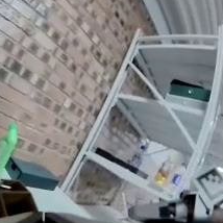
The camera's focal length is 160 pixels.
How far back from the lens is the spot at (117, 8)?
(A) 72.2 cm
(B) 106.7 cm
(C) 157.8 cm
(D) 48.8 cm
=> B
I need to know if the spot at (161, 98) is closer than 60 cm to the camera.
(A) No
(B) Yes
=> A
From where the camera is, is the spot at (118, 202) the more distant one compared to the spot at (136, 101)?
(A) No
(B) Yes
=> B
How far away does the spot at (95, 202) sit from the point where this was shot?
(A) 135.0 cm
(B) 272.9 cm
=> A
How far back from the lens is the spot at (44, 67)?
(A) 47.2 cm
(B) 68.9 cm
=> B
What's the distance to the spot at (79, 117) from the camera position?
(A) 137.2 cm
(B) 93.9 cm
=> B
